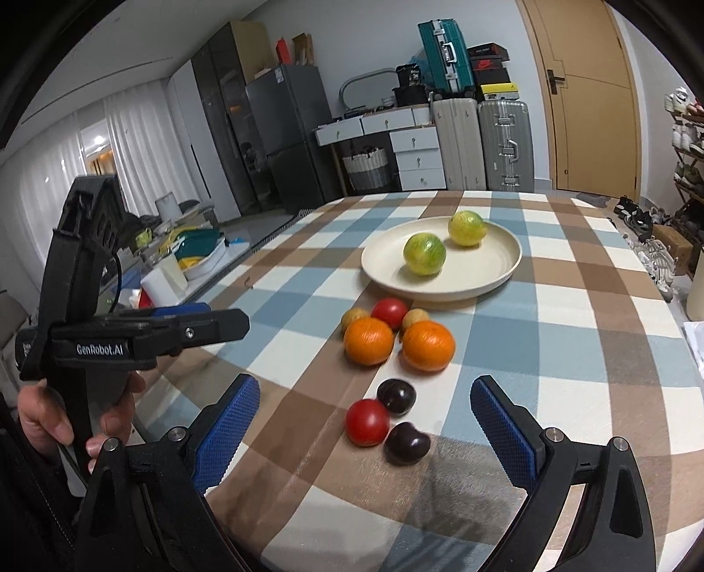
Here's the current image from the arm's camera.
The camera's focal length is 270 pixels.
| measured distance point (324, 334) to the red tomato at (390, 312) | 0.076m |
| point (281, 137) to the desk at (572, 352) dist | 2.539m |
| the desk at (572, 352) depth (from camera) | 0.179m |
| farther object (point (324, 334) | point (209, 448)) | Point (324, 334) |
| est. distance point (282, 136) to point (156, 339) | 2.497m |
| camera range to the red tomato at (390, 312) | 0.240m |
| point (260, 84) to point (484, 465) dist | 2.750m |
